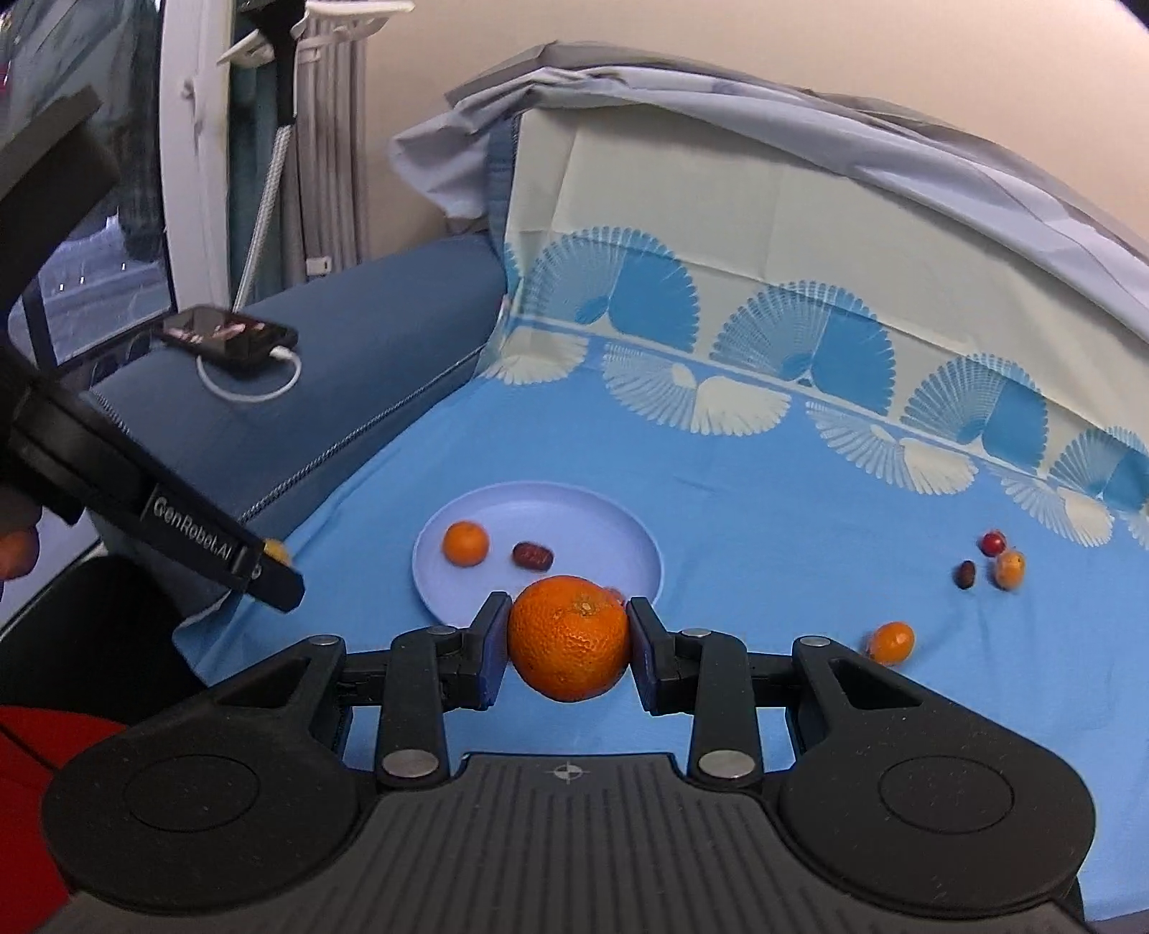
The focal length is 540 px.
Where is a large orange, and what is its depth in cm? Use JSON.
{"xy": [568, 636], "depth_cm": 12.1}
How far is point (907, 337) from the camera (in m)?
0.651
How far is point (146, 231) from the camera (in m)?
1.476
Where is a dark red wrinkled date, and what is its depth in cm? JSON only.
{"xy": [528, 556], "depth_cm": 44.2}
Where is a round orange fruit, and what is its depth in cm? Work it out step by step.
Pixel: (464, 543)
Edges: (443, 536), (488, 551)
Span in the image = √((488 - 443)² + (551 - 536)²) = 47 px
Physical span ≈ 3.9 cm
Depth = focal length · physical span / span in the image = 540 · 3.9 / 47 = 44.8 cm
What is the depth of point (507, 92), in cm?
68.1
